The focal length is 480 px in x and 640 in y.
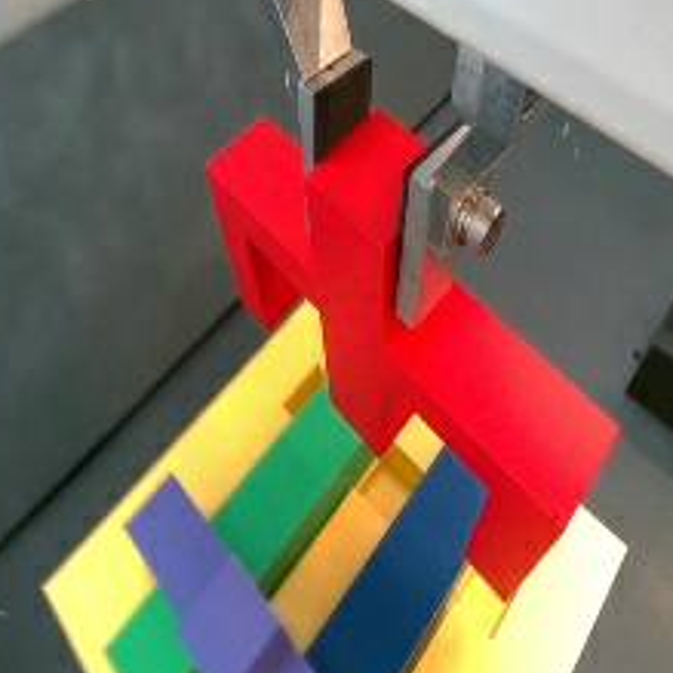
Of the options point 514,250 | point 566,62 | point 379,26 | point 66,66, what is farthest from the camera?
point 379,26

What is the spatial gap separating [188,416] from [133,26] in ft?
0.752

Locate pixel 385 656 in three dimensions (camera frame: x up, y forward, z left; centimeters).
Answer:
(-11.1, 21.9, -2.3)

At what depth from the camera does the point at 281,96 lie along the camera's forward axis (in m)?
0.434

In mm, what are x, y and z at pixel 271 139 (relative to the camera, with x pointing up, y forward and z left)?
(61, 201, 27)

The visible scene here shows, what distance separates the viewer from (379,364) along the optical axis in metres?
0.162

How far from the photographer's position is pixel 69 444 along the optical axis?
1.158 feet

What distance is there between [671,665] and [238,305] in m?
0.362

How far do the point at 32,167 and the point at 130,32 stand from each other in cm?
10.6

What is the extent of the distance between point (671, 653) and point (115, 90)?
471 mm

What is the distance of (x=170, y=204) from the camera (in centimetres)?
38.7

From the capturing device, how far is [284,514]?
0.828ft

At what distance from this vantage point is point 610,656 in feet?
0.924

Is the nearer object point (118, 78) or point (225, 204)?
point (225, 204)

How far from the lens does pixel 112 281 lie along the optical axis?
36.6 centimetres

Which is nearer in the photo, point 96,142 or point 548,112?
point 96,142

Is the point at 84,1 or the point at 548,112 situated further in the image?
the point at 548,112

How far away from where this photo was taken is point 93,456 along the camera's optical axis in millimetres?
367

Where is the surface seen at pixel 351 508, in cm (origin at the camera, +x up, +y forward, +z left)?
(-7.5, 27.8, -0.9)

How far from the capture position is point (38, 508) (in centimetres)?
35.0

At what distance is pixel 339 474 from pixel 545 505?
0.477ft

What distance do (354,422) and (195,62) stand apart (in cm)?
29.6

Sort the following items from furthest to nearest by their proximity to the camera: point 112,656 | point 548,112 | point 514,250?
1. point 548,112
2. point 514,250
3. point 112,656
